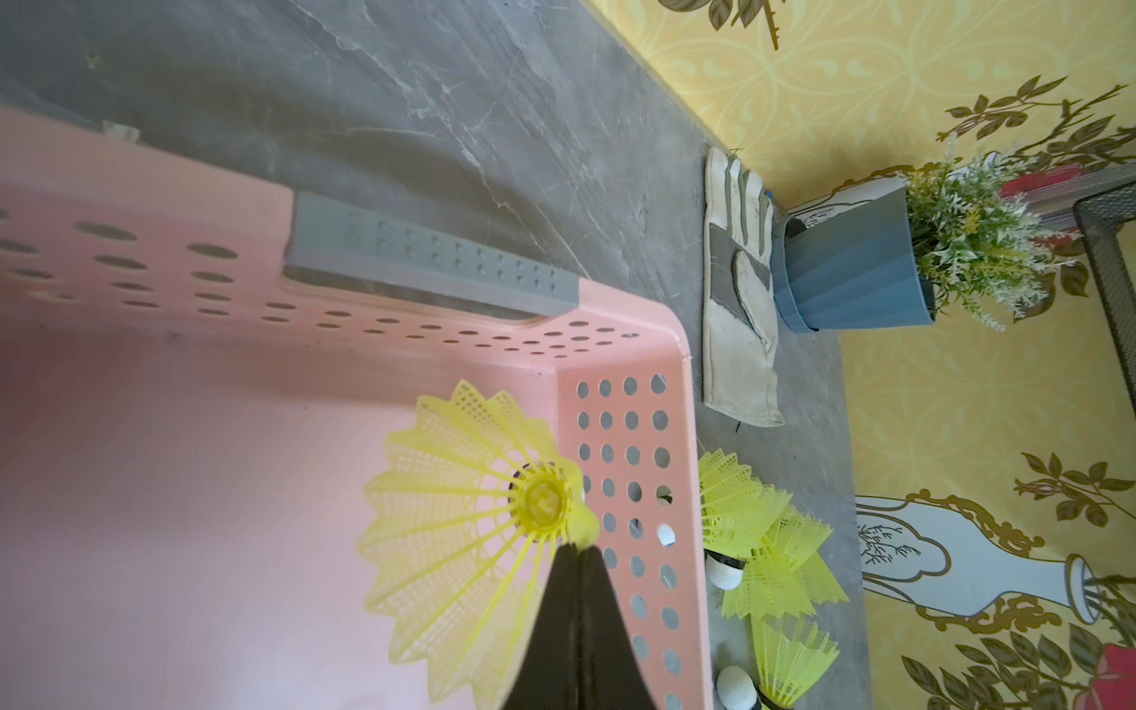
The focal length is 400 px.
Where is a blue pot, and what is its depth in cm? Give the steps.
Location: (846, 274)
Edge pixels: (832, 216), (863, 328)
Apparent size = sqrt((863 - 832)**2 + (328 - 216)**2) = 116 px
Real size ~ 11.8 cm
Distance = focal length * real size / apparent size = 400 * 11.8 / 116 = 40.7 cm
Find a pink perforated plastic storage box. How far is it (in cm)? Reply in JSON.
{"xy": [207, 390], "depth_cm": 12.7}
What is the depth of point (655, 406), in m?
0.177
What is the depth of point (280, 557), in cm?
13.4
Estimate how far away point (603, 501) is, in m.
0.194
